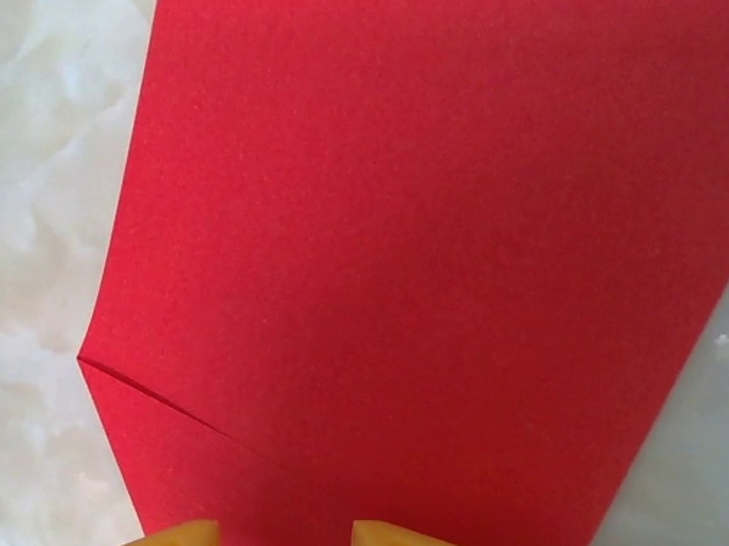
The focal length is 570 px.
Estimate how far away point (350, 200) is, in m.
0.089
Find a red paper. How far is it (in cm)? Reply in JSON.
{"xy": [430, 239], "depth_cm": 8.5}
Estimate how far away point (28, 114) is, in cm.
11.7
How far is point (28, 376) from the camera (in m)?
0.125
